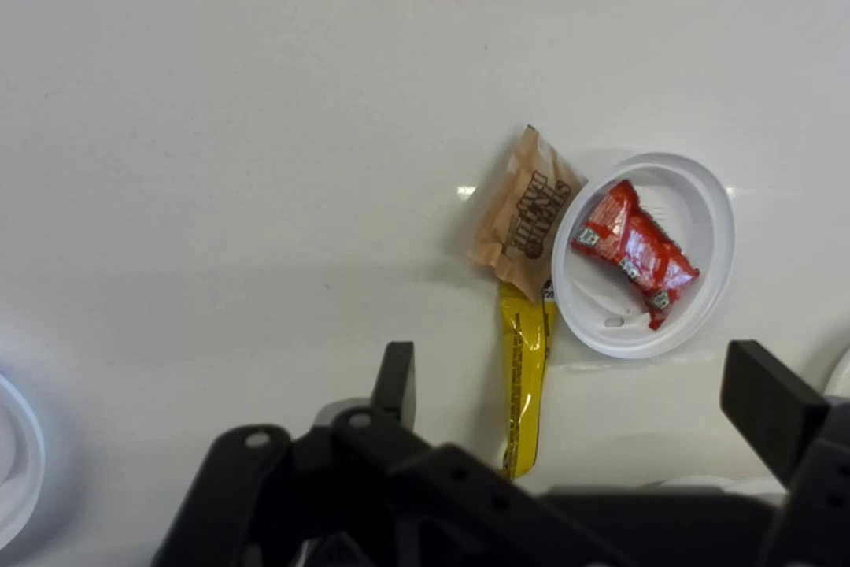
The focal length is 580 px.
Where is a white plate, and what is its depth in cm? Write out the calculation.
Location: (685, 198)
Edge pixels: (643, 154), (643, 357)
Size in the image = 357 - 154 = 203 px
True size: about 9.1 cm
Distance from the camera = focal length * true size / size in the image = 580 * 9.1 / 203 = 26.0 cm
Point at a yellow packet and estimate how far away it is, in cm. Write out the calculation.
Location: (527, 317)
Edge pixels: (527, 298), (531, 467)
Size in the image = sqrt((531 - 527)^2 + (467 - 298)^2) = 169 px
True size: about 7.5 cm
Distance from the camera = focal length * true size / size in the image = 580 * 7.5 / 169 = 25.7 cm
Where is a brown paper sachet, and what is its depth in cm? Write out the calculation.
Location: (541, 182)
Edge pixels: (503, 280), (555, 151)
Size in the image = sqrt((555 - 503)^2 + (280 - 151)^2) = 139 px
True size: about 5.9 cm
Distance from the camera = focal length * true size / size in the image = 580 * 5.9 / 139 = 24.6 cm
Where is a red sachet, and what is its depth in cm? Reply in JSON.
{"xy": [619, 237], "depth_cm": 24.4}
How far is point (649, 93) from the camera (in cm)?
25.4
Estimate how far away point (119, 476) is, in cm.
23.3
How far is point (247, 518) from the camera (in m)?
0.09
